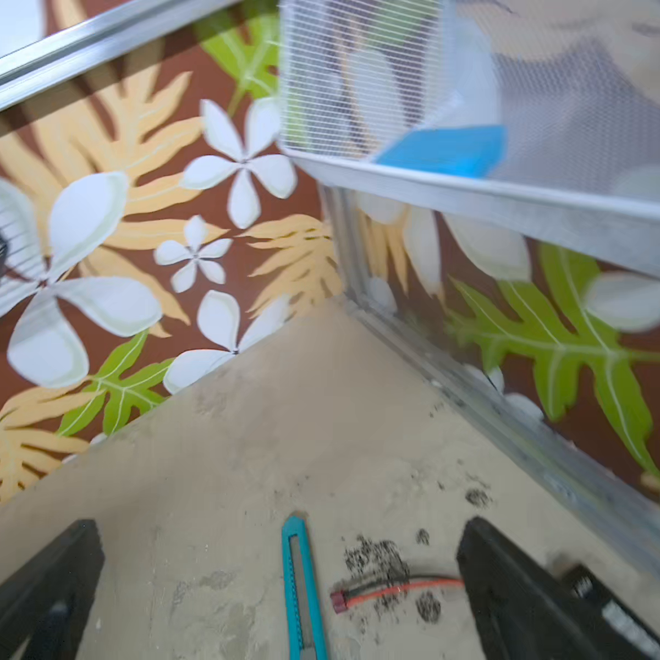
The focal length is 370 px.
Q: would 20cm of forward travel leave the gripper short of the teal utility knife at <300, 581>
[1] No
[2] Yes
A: [1] No
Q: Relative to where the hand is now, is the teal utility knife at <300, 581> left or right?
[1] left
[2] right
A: [2] right
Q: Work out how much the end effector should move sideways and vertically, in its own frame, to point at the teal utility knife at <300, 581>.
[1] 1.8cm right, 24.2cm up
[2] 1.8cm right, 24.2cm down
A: [2] 1.8cm right, 24.2cm down
